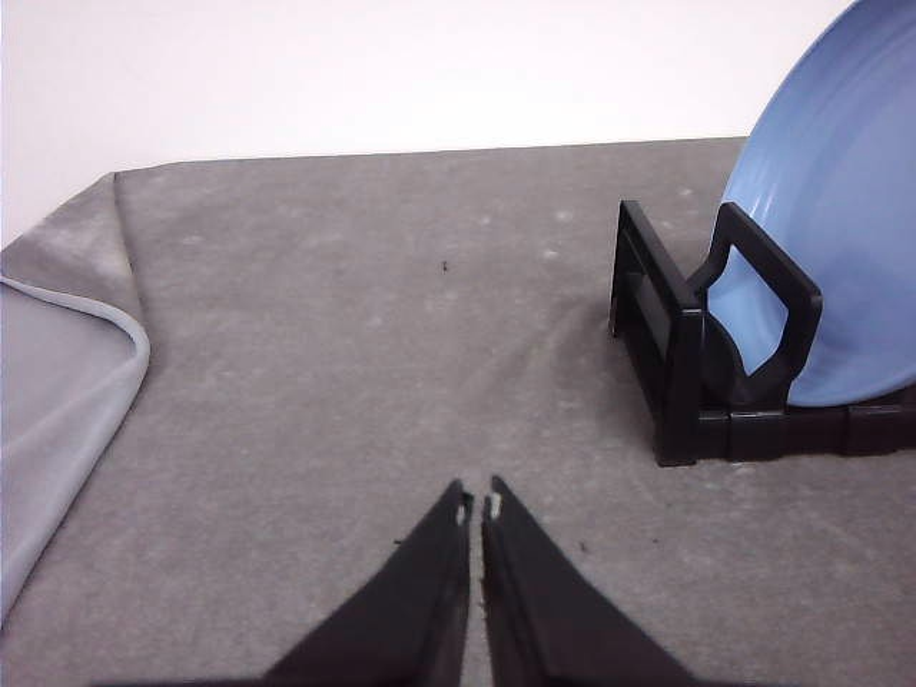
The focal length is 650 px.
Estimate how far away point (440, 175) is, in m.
0.642
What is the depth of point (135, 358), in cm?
37.0
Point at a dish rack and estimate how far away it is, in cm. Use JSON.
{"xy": [713, 411], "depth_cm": 28.6}
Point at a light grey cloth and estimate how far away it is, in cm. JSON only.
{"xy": [377, 328], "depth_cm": 40.4}
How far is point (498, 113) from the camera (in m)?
0.692
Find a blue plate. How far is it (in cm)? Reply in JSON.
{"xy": [825, 171], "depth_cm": 33.9}
